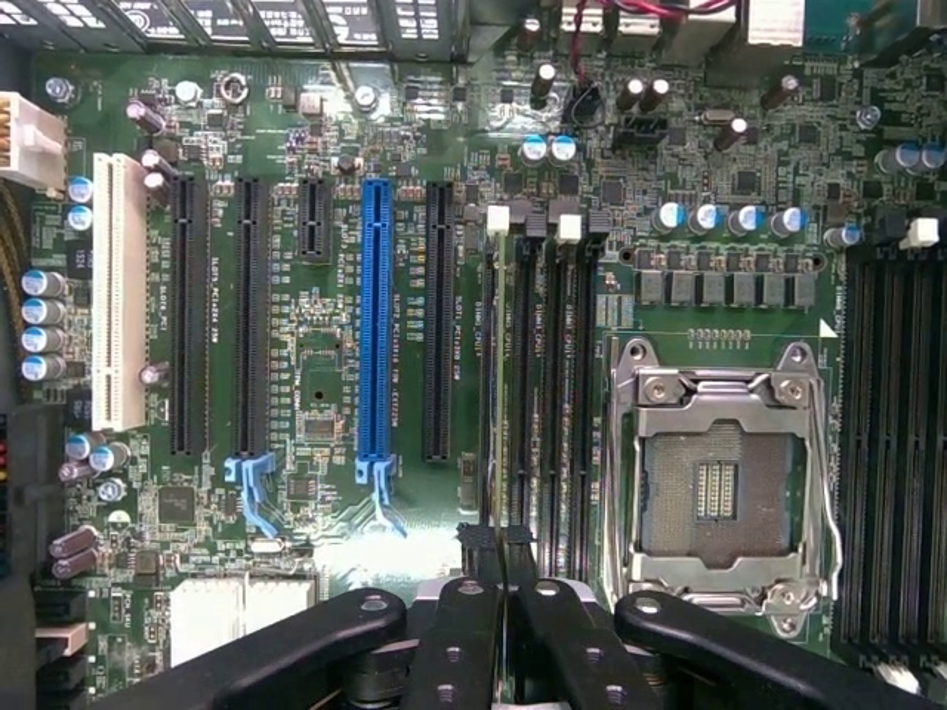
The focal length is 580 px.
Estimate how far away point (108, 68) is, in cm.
19.1
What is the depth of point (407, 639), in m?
0.096
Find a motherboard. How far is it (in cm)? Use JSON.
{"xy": [357, 309], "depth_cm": 19.6}
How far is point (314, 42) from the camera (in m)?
0.185
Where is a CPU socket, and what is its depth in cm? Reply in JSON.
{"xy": [718, 518], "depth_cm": 19.8}
